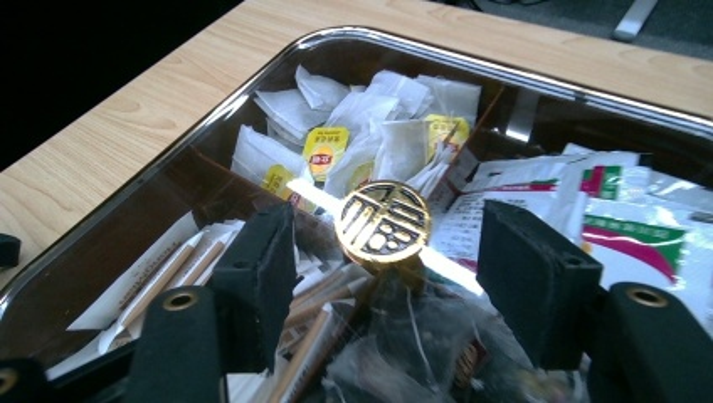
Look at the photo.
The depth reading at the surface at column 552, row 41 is 30.2 cm.
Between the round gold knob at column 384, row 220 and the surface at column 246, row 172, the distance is 11.4 cm.
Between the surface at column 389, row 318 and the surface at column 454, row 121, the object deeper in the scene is the surface at column 454, row 121.
